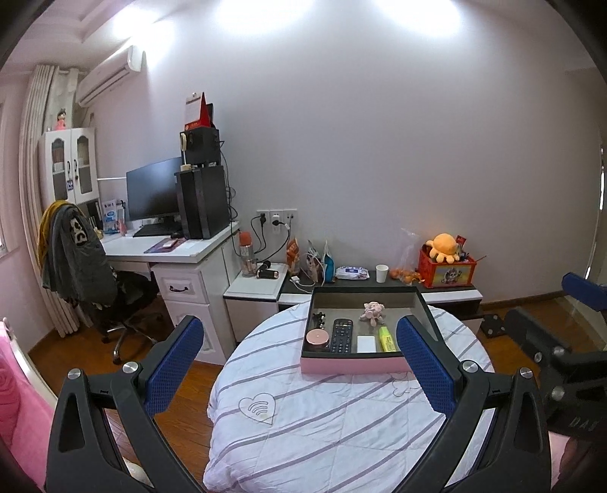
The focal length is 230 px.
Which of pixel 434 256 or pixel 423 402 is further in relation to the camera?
pixel 434 256

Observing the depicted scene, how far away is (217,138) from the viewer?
1.162m

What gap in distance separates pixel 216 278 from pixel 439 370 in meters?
1.168

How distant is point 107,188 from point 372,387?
231.8 centimetres

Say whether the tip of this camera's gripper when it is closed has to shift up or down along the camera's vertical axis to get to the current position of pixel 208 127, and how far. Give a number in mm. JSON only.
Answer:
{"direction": "up", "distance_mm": 679}

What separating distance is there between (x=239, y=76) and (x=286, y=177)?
28.89 inches

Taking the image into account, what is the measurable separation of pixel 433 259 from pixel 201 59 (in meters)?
1.937

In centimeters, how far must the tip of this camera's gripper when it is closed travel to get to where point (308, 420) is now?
29.4

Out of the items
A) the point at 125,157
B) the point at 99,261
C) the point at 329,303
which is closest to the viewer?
the point at 329,303

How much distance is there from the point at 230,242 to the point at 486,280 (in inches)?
71.39

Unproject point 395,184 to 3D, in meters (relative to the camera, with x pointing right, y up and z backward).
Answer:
(0.556, 0.372, -1.219)

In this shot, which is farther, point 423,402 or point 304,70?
point 304,70

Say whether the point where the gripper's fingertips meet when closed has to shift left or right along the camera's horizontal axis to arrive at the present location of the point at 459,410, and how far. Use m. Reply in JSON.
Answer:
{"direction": "right", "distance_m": 0.048}

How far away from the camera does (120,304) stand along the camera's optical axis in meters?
1.086

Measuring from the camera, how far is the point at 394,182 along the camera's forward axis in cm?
121.6

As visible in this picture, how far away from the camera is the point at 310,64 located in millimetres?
1039

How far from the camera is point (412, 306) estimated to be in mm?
556

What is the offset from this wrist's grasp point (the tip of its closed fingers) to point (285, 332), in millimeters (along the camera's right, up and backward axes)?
(-29, -156, -383)

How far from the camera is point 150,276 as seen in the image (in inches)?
51.90

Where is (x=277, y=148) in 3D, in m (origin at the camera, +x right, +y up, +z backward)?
(-0.120, 0.581, -1.252)

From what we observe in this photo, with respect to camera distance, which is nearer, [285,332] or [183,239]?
[285,332]

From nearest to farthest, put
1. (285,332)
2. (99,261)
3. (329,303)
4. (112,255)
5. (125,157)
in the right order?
(285,332), (329,303), (99,261), (112,255), (125,157)

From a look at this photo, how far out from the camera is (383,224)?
1.308 metres

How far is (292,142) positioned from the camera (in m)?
1.226

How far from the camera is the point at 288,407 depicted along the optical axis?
32.6 centimetres

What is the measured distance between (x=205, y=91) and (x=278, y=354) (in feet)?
4.995

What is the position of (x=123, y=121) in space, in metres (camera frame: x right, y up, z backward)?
(-1.416, 1.036, -1.283)
